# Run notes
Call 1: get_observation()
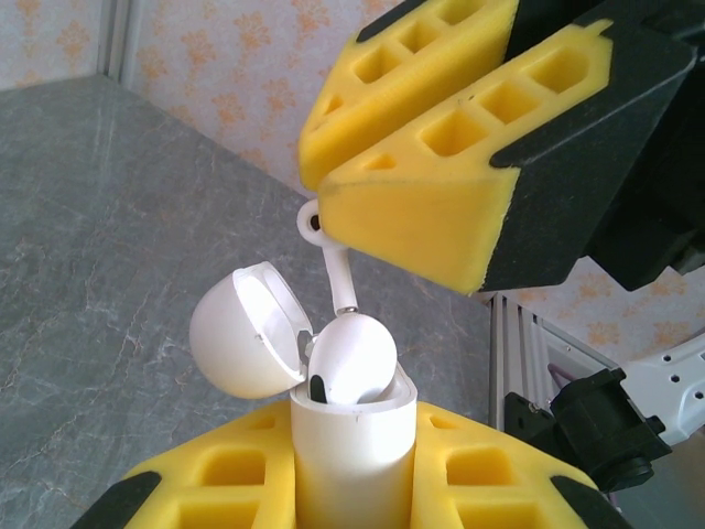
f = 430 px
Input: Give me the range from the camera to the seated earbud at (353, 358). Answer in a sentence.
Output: The seated earbud at (353, 358) sits 2.8 inches from the camera.
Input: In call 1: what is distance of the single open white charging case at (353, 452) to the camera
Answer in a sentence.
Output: The range from the camera to the single open white charging case at (353, 452) is 2.5 inches.
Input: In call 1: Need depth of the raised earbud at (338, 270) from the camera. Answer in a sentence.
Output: The raised earbud at (338, 270) has a depth from the camera of 3.9 inches.
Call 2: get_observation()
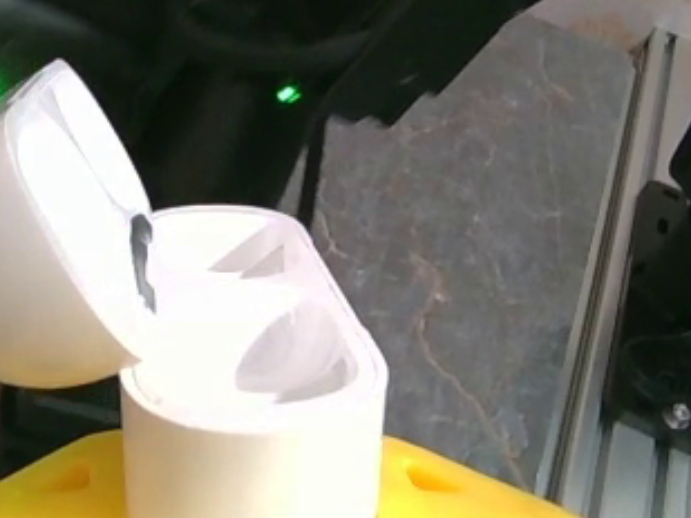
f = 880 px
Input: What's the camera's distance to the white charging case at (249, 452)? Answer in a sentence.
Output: The white charging case at (249, 452) is at a depth of 2.4 inches.
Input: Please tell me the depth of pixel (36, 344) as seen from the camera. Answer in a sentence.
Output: Seen from the camera, pixel (36, 344) lies at a depth of 2.4 inches.
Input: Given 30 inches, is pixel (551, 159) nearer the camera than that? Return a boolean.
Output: true
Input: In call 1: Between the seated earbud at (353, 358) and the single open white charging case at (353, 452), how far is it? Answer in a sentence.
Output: Between the single open white charging case at (353, 452) and the seated earbud at (353, 358), the distance is 0.6 inches.
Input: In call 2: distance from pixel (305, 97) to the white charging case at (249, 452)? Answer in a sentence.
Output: The Euclidean distance from pixel (305, 97) to the white charging case at (249, 452) measures 6.8 inches.
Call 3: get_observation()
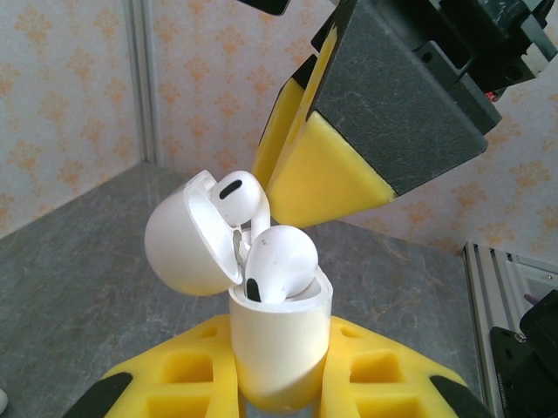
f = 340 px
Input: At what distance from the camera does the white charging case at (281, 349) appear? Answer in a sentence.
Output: The camera is separated from the white charging case at (281, 349) by 2.4 inches.
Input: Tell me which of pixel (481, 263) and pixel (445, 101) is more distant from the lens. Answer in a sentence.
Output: Depth comparison of pixel (481, 263) and pixel (445, 101): the farther is pixel (481, 263).
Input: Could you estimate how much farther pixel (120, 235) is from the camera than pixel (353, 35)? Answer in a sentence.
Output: Along the optical axis, pixel (120, 235) is offset behind pixel (353, 35) by 18.8 inches.
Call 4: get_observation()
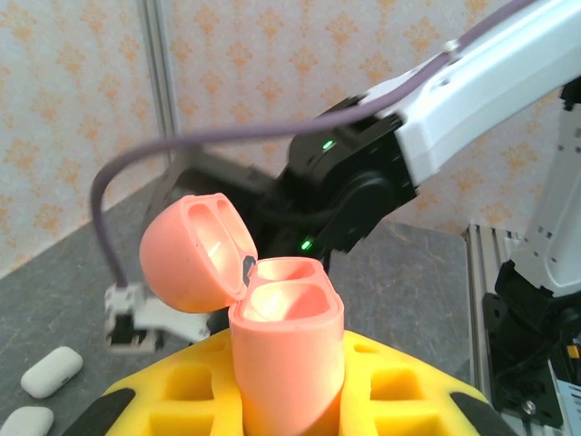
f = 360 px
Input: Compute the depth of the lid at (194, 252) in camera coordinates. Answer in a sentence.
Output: The estimated depth of the lid at (194, 252) from the camera is 2.2 inches.
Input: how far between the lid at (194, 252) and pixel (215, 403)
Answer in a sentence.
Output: The lid at (194, 252) and pixel (215, 403) are 1.0 inches apart.
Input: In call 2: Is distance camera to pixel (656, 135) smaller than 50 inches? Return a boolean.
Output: true
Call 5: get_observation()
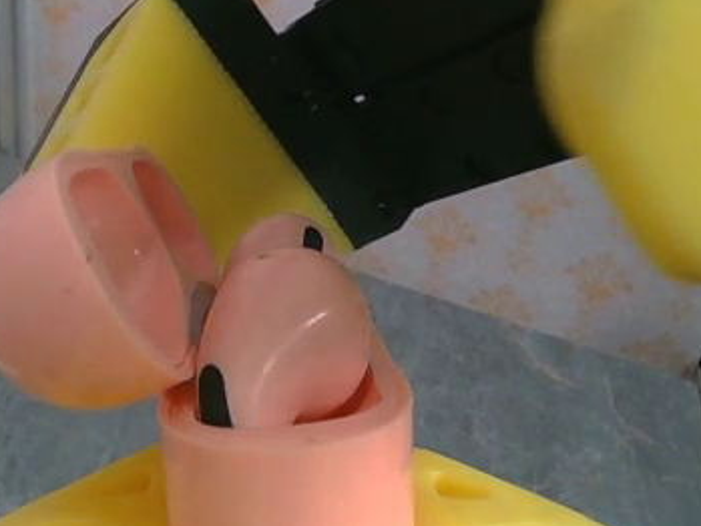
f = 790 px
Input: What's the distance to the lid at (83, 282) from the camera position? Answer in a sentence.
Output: The estimated depth of the lid at (83, 282) from the camera is 2.1 inches.
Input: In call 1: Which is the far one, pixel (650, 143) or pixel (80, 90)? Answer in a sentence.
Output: As for pixel (650, 143) and pixel (80, 90), the farther away is pixel (80, 90).
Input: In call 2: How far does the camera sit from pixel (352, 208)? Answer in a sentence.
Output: Along the camera's viewing axis, pixel (352, 208) is 21.2 inches out.
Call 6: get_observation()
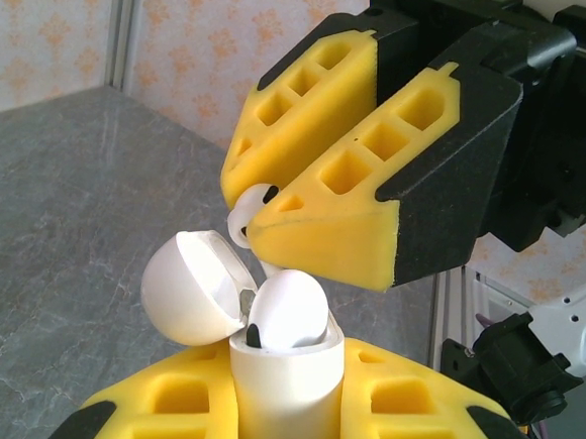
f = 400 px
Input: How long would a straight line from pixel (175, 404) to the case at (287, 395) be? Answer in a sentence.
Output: From pixel (175, 404) to the case at (287, 395) it is 0.8 inches.
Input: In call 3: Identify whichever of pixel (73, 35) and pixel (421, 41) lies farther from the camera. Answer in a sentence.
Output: Between pixel (421, 41) and pixel (73, 35), the one that lies farther from the camera is pixel (73, 35).
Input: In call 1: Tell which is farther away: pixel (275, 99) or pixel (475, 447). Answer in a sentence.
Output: Looking at pixel (275, 99) and pixel (475, 447), the one further back is pixel (275, 99).
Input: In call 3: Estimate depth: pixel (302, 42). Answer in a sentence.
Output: Pixel (302, 42) appears at a camera distance of 23.5 inches.
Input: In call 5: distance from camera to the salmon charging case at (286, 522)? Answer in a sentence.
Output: Looking through the camera, the salmon charging case at (286, 522) is about 2.3 inches away.
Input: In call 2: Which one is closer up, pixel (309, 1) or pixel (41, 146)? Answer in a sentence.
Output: Between pixel (309, 1) and pixel (41, 146), the lens is nearest to pixel (41, 146).
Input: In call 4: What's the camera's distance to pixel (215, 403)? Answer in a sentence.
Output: The depth of pixel (215, 403) is 2.3 inches.
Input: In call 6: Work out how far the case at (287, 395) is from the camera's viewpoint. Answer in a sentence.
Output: Looking through the camera, the case at (287, 395) is about 2.5 inches away.
